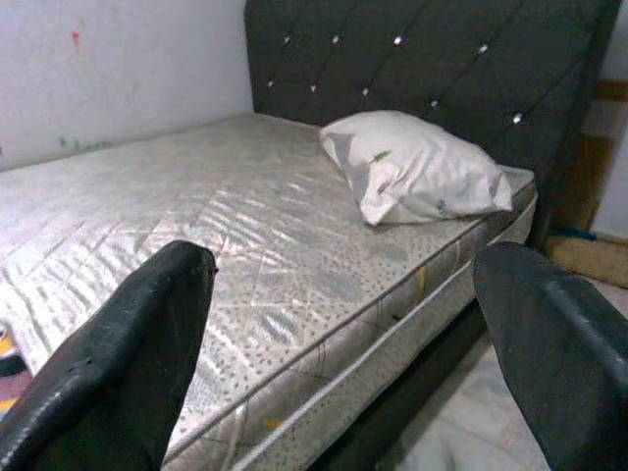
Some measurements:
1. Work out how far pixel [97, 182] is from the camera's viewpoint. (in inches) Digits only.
49
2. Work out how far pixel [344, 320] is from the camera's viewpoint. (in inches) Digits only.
26
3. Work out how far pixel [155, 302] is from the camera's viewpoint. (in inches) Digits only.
3
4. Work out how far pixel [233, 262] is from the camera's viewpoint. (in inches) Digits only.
32
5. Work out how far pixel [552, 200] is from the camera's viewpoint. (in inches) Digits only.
49
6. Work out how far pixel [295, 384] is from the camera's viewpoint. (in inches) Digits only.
22
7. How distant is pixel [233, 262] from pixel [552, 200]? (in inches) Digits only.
40
